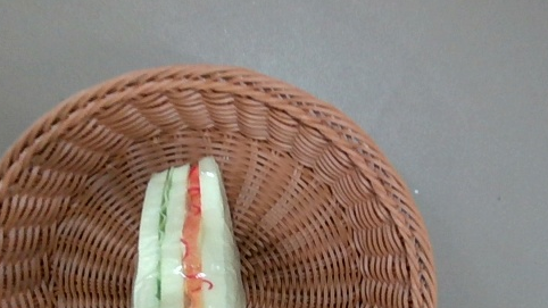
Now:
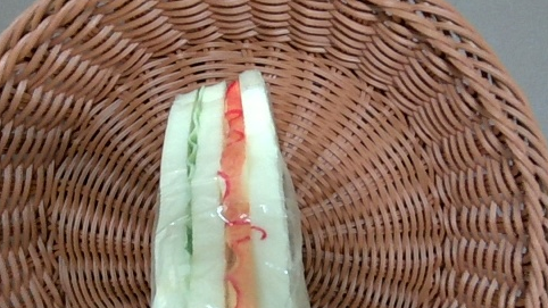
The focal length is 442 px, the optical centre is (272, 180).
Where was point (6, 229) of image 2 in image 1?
[18, 275]
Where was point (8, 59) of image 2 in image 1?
[27, 153]
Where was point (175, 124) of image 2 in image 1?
[150, 198]
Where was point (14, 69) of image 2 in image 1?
[31, 159]
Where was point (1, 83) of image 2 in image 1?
[21, 169]
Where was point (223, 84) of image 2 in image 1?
[187, 166]
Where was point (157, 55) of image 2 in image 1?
[138, 140]
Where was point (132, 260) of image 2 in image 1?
[117, 298]
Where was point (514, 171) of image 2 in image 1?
[399, 234]
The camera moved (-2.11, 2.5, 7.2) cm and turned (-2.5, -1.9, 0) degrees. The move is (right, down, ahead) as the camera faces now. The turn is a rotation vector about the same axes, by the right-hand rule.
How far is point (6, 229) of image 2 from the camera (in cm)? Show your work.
In image 1: (18, 275)
Lens distortion: small
Corrected for the turn = (18, 275) rotated by (2.5, 1.9, 0) degrees = (39, 253)
Parallax in x = 39 - 6 = 33 px
Pixels from centre = 39 - 272 = -233 px
Depth = (focal length · move right - pixels from centre · move ahead) / parallax = (442 · (-2.11) - (-233) · 7.2) / 33 = (-932.62 - (-1677.6)) / 33 = 744.98 / 33 = 22.6 cm
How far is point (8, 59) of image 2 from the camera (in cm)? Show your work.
In image 1: (27, 153)
Lens distortion: small
Corrected for the turn = (27, 153) rotated by (2.5, 1.9, 0) degrees = (45, 134)
Parallax in y = 134 - 59 = 75 px
Pixels from centre = 134 - 180 = -46 px
Depth = (focal length · move down - pixels from centre · move ahead) / parallax = (442 · 2.5 - (-46) · 7.2) / 75 = (1105 - (-331.2)) / 75 = 1436.2 / 75 = 19.1 cm
